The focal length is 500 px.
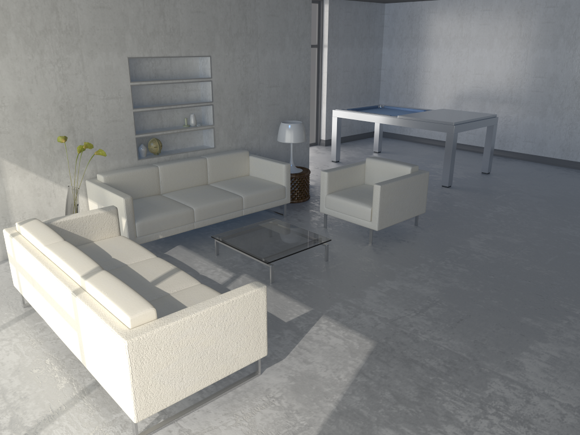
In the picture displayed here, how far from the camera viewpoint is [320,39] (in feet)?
28.7

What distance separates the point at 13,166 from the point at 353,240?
309cm

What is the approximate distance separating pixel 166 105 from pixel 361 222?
229cm

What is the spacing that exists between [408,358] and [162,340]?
153cm

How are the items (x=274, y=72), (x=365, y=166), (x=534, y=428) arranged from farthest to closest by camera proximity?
(x=274, y=72) → (x=365, y=166) → (x=534, y=428)

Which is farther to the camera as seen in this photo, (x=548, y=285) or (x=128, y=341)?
(x=548, y=285)

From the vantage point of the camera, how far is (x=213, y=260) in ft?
14.4

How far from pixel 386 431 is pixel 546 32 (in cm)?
717

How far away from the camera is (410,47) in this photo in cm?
925

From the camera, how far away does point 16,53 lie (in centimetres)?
408

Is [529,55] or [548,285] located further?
[529,55]

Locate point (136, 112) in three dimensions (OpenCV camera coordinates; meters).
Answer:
(-1.50, -1.03, 4.90)

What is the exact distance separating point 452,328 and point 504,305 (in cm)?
56

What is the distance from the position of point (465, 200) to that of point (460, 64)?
3.56 meters

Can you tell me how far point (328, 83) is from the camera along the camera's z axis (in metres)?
8.93

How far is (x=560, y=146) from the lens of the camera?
773 cm

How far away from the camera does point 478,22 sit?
324 inches

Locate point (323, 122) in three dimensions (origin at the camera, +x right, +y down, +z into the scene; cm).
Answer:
(61, -174, 915)

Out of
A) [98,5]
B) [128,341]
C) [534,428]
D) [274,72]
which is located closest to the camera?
[128,341]

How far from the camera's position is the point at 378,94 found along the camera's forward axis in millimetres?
9947

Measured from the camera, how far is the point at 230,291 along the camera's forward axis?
2.60 metres

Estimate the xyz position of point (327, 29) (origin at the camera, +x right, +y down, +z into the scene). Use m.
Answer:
(0.64, -3.21, 8.60)
